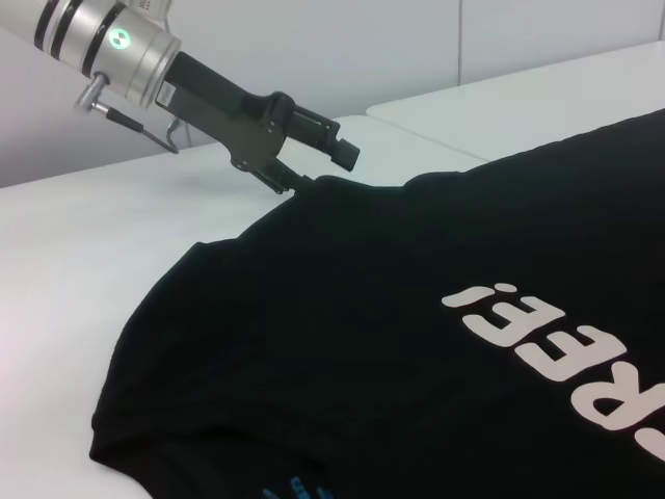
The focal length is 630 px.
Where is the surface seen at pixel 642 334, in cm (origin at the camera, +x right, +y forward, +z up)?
(16.3, 34.2, -4.5)

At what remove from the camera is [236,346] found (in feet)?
1.169

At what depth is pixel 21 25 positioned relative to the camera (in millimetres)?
442

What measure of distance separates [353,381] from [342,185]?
258 mm

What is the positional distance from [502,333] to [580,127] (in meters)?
0.407

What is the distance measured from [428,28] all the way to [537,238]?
50.9 cm

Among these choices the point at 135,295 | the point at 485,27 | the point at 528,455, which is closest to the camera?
the point at 528,455

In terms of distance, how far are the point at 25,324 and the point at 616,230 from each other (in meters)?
0.407

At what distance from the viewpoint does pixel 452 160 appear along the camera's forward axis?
619 mm

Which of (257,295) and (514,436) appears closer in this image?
(514,436)

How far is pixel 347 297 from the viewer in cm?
39.6

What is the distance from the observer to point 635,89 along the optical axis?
2.610ft

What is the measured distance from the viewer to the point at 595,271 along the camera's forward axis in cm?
40.4

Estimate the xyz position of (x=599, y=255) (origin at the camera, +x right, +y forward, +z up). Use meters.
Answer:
(0.174, 0.424, -0.003)

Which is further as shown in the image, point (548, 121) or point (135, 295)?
point (548, 121)

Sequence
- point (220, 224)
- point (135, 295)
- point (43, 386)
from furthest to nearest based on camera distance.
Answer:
point (220, 224)
point (135, 295)
point (43, 386)

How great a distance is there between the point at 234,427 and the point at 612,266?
261 mm

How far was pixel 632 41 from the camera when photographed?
1026mm

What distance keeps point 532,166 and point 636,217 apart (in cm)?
12.1

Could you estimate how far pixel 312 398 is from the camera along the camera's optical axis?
1.030 feet

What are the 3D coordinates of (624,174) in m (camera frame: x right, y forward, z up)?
(0.243, 0.541, 0.065)

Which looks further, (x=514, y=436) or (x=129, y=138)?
(x=129, y=138)

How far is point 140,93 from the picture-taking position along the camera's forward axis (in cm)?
47.8
